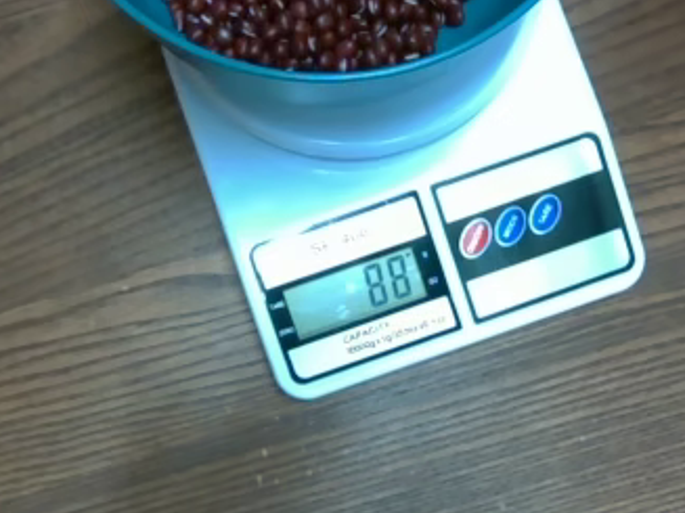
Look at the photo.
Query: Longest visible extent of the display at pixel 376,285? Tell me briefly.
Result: I make the display at pixel 376,285 about 5.1 cm.
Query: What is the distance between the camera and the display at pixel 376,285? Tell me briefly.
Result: About 26.1 cm from the camera.
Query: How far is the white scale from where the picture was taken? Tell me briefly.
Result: The camera is 26.1 cm from the white scale.
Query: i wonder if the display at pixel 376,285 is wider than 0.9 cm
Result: yes
